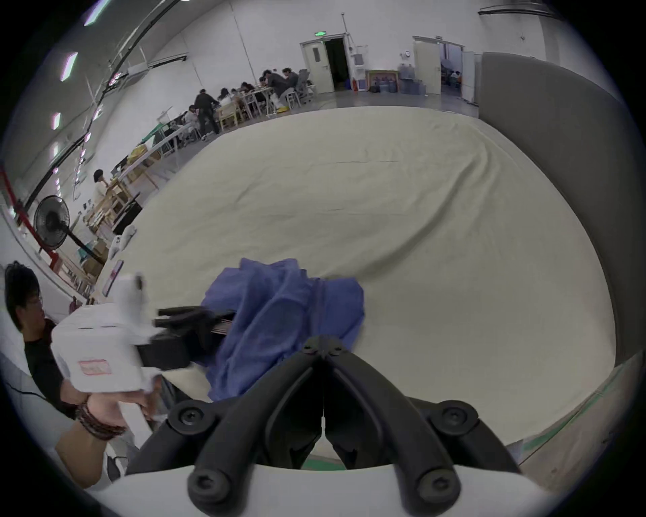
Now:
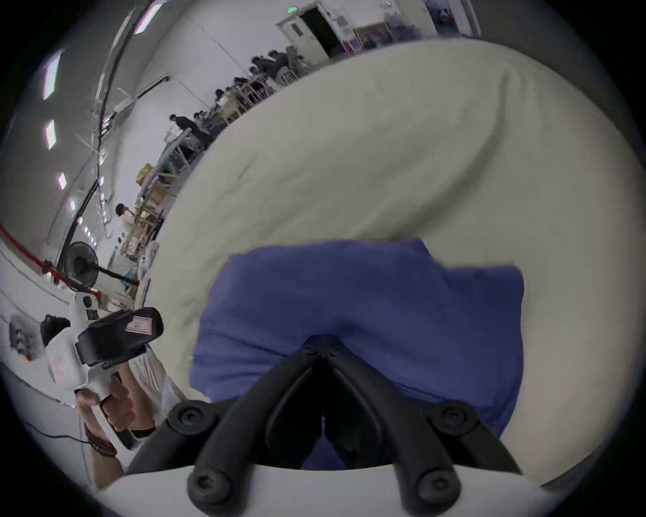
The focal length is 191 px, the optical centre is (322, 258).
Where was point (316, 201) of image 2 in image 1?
[301, 242]
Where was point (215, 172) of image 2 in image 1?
[208, 180]
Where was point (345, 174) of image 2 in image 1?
[325, 228]
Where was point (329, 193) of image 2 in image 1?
[311, 239]
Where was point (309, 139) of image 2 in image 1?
[302, 187]
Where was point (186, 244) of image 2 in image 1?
[172, 241]
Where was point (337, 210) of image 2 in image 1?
[316, 254]
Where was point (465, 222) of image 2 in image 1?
[394, 278]
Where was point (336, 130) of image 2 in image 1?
[325, 187]
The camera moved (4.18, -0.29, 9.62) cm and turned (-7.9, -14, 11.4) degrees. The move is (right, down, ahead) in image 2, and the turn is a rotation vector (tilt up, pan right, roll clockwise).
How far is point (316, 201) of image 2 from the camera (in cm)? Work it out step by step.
Match in image 1: (301, 242)
Lens distortion: small
With the camera's turn undone = (301, 242) rotated by (7.9, 14, -11.4) degrees = (342, 215)
Shift in x = 342 - 316 = 26 px
Pixels from centre = 342 - 322 = 20 px
Depth = (focal length * move right - pixels from centre * move ahead) / shift = (191 * 4.18 - 20 * 9.62) / 26 = (798.38 - 192.4) / 26 = 605.98 / 26 = 23.3 cm
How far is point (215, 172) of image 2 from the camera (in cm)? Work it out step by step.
Match in image 1: (208, 180)
Lens distortion: too large to triangulate
Depth by eye: about 57.9 cm
